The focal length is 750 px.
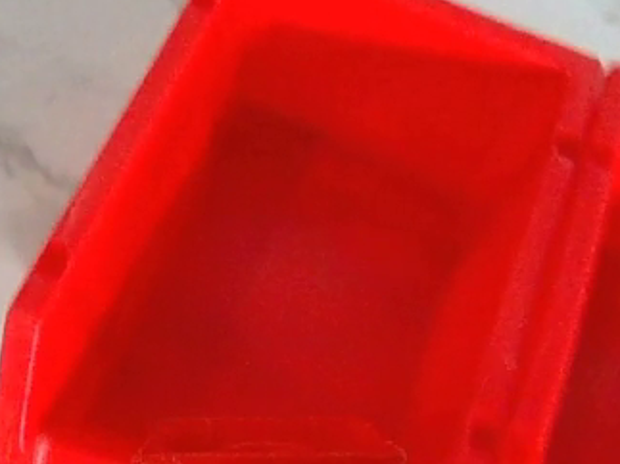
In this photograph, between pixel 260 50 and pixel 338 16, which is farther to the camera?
pixel 260 50

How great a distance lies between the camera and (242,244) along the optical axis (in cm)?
27.3

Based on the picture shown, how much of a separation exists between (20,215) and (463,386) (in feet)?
0.551

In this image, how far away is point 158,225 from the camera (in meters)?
0.247

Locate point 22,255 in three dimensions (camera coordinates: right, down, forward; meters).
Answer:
(-0.102, 0.008, 0.261)

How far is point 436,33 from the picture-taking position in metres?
0.235

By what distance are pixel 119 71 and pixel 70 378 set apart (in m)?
0.138

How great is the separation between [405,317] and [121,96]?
138mm

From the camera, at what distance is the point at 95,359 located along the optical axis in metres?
0.224

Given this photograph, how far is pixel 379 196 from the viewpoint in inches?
11.38

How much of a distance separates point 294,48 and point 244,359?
106mm

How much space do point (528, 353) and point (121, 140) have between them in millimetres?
118

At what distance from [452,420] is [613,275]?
13.1 centimetres

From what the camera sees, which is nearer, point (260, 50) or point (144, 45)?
point (260, 50)

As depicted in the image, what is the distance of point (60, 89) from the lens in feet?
0.954

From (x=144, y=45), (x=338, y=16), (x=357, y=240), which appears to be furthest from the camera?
(x=144, y=45)

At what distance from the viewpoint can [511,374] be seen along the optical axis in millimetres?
186

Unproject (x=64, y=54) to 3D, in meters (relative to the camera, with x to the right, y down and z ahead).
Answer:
(-0.097, -0.070, 0.297)

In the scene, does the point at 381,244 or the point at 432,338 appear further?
the point at 381,244

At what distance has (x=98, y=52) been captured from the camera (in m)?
0.300

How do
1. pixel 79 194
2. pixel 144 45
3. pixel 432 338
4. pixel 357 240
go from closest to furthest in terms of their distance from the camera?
pixel 79 194
pixel 432 338
pixel 357 240
pixel 144 45

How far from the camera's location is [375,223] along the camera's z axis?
0.933 ft

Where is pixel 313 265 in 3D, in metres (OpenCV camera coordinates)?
(0.001, 0.012, 0.274)
